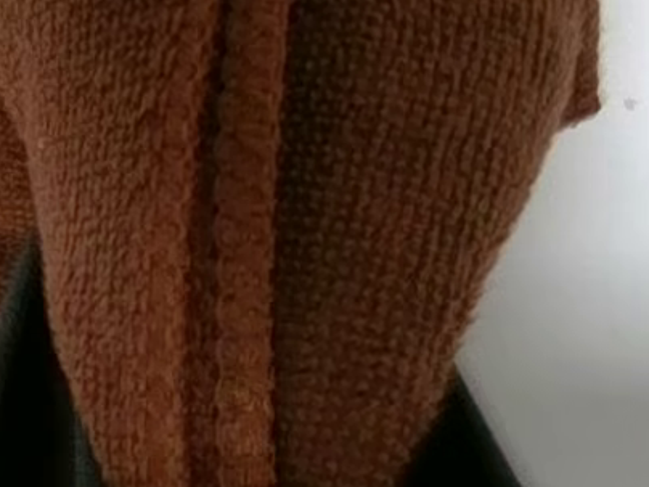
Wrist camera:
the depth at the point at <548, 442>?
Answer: 15.8 centimetres.
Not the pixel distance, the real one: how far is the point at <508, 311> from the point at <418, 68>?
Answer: 9.0 centimetres.
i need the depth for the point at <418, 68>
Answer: 7.5 centimetres.
